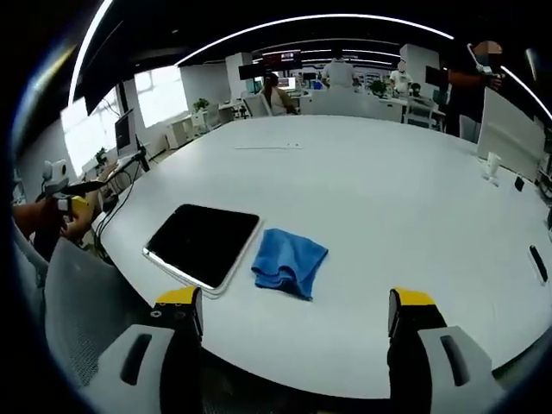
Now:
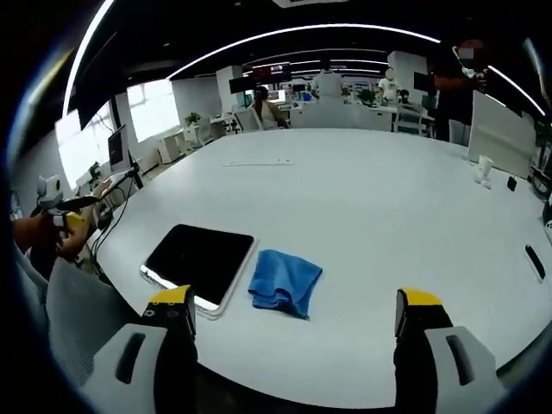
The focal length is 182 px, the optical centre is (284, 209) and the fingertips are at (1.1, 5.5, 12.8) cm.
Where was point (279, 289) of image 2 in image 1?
[283, 267]
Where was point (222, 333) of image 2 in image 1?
[223, 313]
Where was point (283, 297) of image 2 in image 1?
[287, 276]
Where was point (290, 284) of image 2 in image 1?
[294, 262]
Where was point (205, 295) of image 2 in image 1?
[208, 274]
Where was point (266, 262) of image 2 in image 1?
[270, 241]
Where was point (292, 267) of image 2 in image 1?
[297, 246]
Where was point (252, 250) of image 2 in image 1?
[257, 229]
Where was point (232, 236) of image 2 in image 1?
[238, 215]
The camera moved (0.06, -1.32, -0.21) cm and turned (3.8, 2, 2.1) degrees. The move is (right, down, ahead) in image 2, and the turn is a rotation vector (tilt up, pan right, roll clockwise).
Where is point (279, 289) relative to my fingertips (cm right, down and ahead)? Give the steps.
In image 1: (283, 267)
Lens distortion: small
Without the rotation = (283, 267) rotated by (-3.8, -2, -2.1) degrees = (279, 281)
Parallax in y = 281 - 289 = -8 px, too small to triangulate
Depth ≈ 20.8 cm
Right of the camera ≈ -0.7 cm
Down from the camera ≈ 9.9 cm
From the fingertips = (right, down, depth) - fingertips = (-0.7, 9.9, 20.8) - (1.1, 5.5, 12.8) = (-1.8, 4.4, 8.0) cm
Between the fingers? no
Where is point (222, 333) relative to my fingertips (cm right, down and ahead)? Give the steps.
In image 1: (223, 313)
Lens distortion: too large to triangulate
Depth ≈ 18.6 cm
Right of the camera ≈ -8.2 cm
Down from the camera ≈ 16.2 cm
From the fingertips = (right, down, depth) - fingertips = (-8.2, 16.2, 18.6) - (1.1, 5.5, 12.8) = (-9.3, 10.7, 5.8) cm
Between the fingers? no
